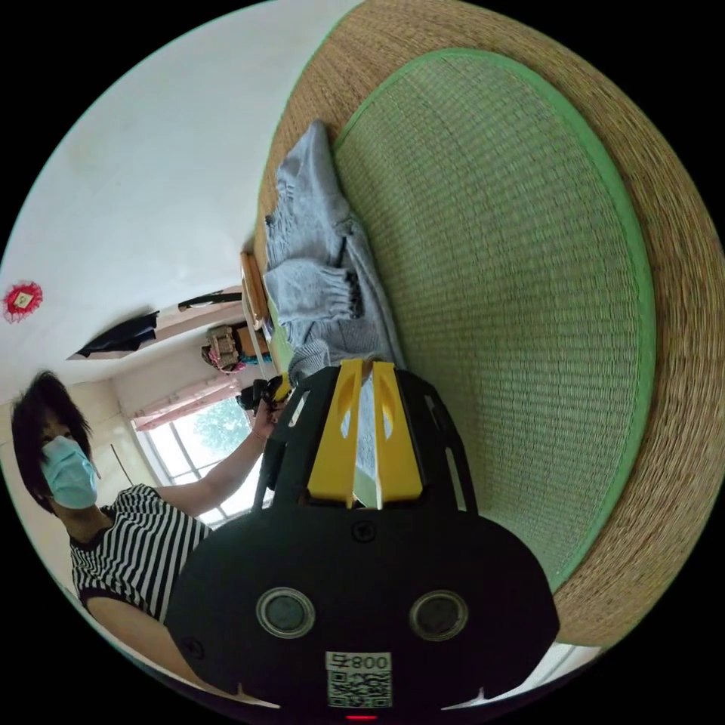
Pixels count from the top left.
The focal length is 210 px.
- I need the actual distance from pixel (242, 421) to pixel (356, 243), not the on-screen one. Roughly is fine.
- about 3.5m
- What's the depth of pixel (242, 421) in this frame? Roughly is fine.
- about 3.0m
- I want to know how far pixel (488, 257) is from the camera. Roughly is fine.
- about 0.1m
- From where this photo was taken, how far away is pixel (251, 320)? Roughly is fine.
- about 1.0m
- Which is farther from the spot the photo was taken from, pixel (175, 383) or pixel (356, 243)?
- pixel (175, 383)
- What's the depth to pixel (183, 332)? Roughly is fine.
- about 1.6m
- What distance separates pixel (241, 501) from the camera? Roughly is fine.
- about 3.1m
